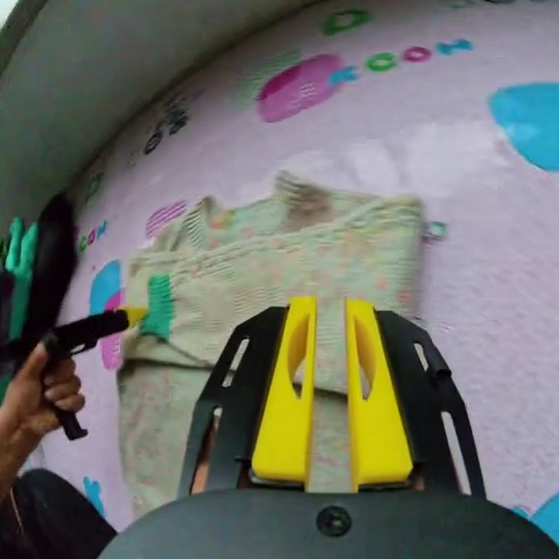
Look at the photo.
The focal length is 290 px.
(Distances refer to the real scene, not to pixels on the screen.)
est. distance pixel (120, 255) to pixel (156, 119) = 0.307 meters.
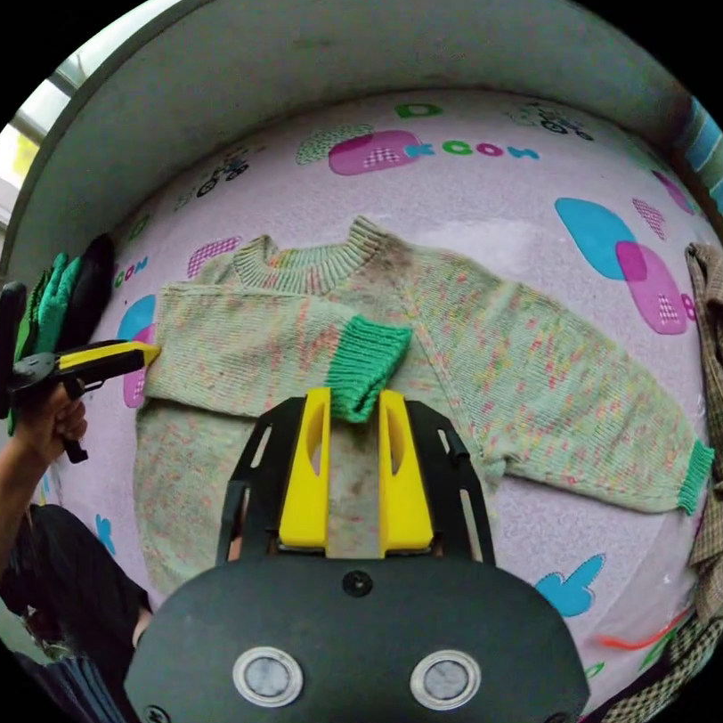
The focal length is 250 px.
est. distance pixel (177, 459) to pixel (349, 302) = 0.234 meters.
